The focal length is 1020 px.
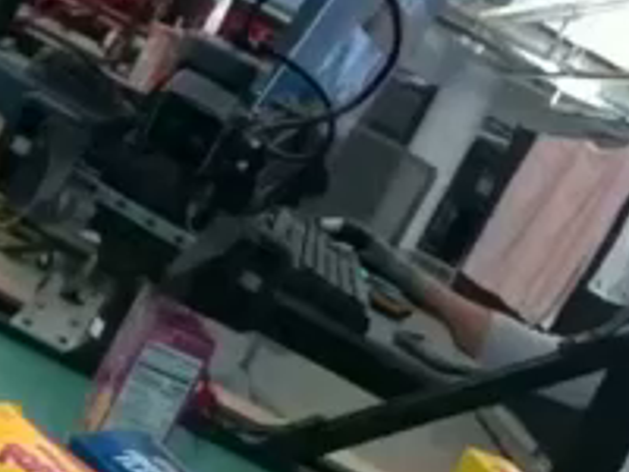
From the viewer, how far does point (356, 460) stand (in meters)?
0.872

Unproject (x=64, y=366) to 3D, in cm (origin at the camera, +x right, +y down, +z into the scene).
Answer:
(-18.8, 9.7, 76.2)

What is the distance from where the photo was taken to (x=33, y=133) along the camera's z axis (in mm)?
573

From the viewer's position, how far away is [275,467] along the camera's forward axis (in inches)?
31.29

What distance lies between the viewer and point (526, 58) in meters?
4.533

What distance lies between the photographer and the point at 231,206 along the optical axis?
1.964 feet

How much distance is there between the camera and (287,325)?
43.42 inches

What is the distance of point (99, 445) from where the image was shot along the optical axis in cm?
38.1

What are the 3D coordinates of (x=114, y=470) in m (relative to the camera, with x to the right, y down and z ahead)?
(-0.073, 0.084, 0.371)

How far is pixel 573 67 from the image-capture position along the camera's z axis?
178.18 inches

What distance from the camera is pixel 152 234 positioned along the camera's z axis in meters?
0.583
